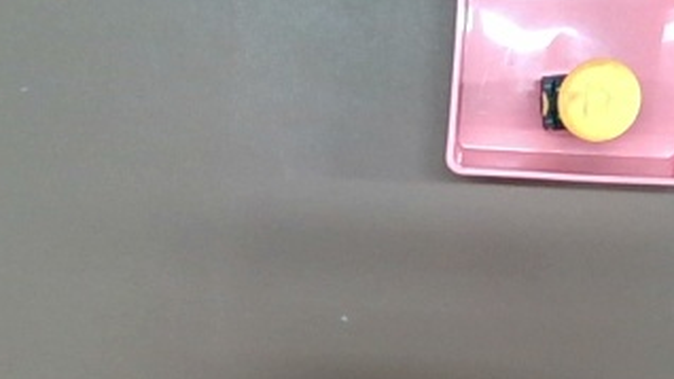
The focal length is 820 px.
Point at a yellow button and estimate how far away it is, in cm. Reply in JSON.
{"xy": [600, 92], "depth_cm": 39.0}
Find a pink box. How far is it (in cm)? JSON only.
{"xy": [539, 11], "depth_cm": 46.0}
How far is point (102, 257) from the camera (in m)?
0.514
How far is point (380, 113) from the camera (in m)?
0.481
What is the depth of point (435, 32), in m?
0.468
